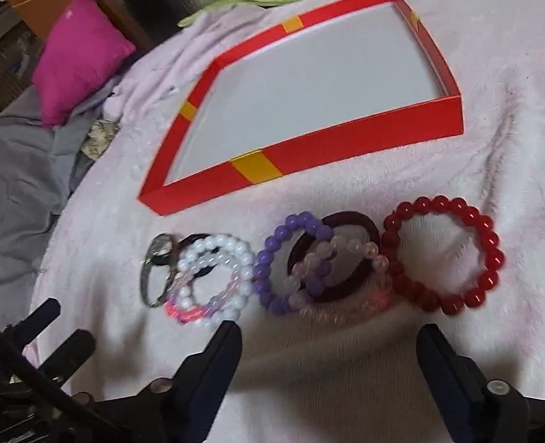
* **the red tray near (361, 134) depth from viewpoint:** 0.172 m
